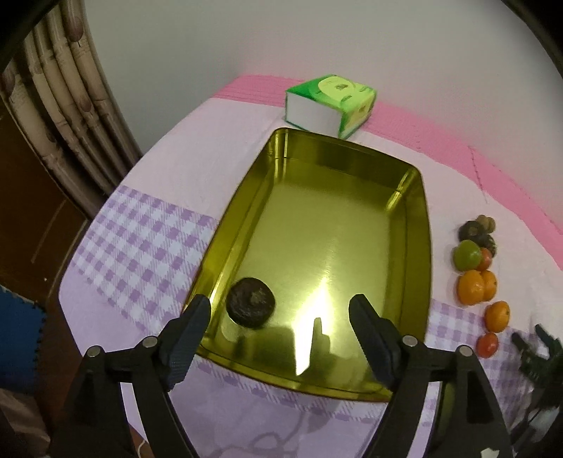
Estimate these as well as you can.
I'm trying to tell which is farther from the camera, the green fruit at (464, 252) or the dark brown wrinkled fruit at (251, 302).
The green fruit
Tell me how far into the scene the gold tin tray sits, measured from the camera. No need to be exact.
9 inches
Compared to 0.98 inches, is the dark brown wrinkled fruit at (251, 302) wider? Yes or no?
Yes
